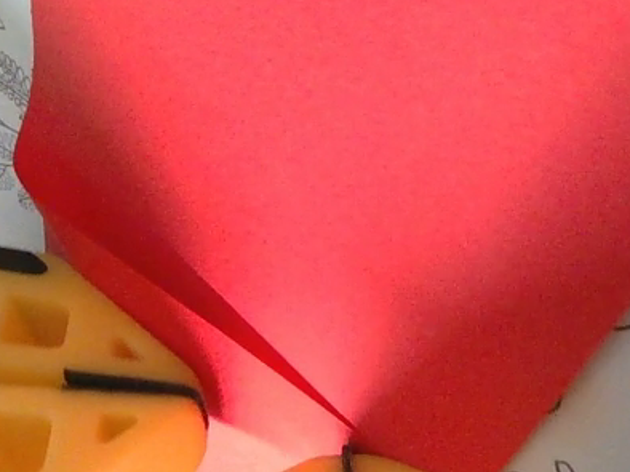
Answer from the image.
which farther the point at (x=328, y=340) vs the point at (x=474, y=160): The point at (x=328, y=340)
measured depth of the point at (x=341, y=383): 0.085 meters
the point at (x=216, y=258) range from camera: 0.094 meters
